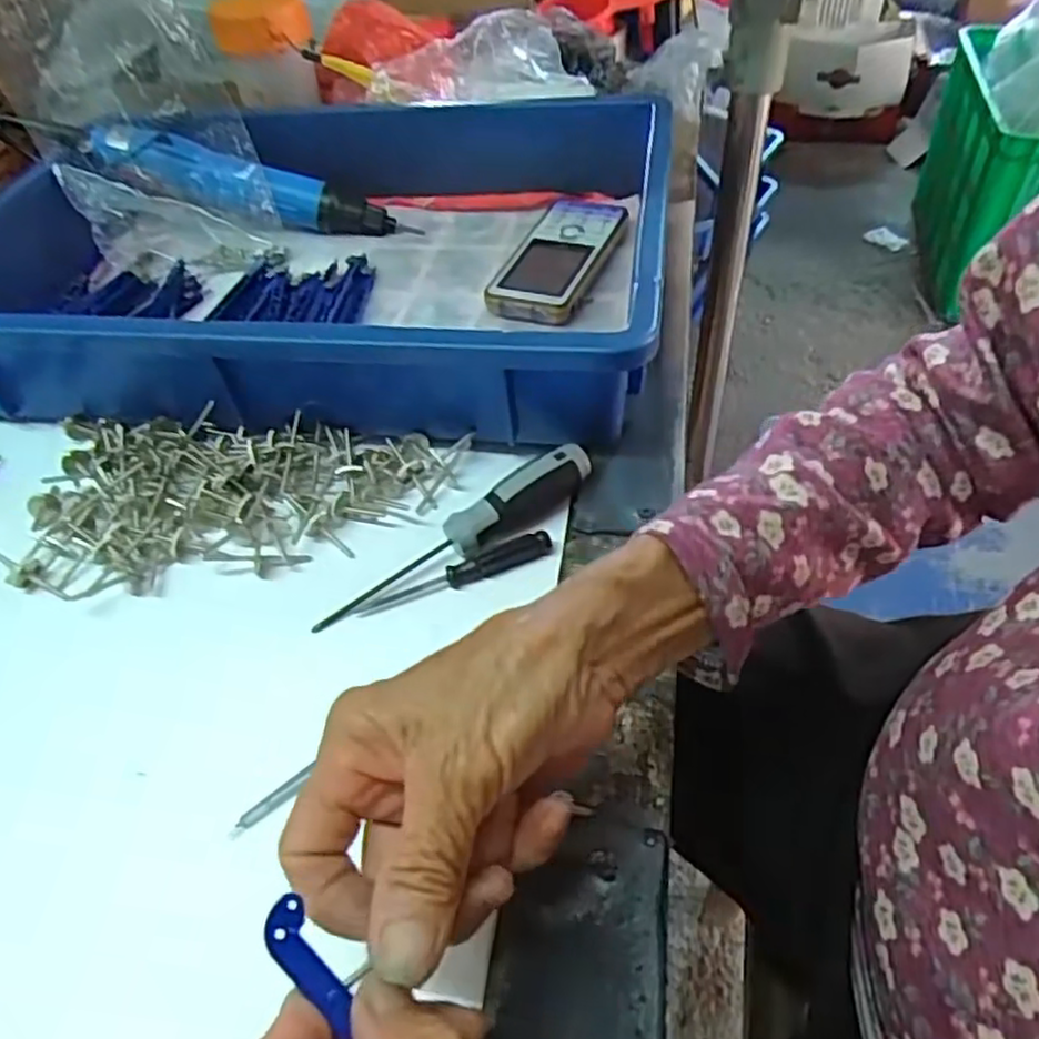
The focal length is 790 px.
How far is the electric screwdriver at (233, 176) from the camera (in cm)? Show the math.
Opposite edges: (90, 129), (420, 233)
Physical size across the view ≈ 24.5 cm
Size in the image = √((420 - 90)² + (233 - 129)²) = 346 px
Depth = focal length · physical size / size in the image = 790 · 24.5 / 346 = 55.9 cm
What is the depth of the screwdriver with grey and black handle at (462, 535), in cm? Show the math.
Opposite edges: (312, 628), (590, 461)
Physical size across the view ≈ 14.9 cm
Size in the image = √((590 - 312)² + (628 - 461)²) = 324 px
Depth = focal length · physical size / size in the image = 790 · 14.9 / 324 = 36.3 cm
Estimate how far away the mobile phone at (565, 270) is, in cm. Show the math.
Opposite edges: (604, 202), (517, 321)
Physical size across the view ≈ 9.6 cm
Size in the image = √((604 - 517)² + (321 - 202)²) = 147 px
Depth = focal length · physical size / size in the image = 790 · 9.6 / 147 = 51.6 cm
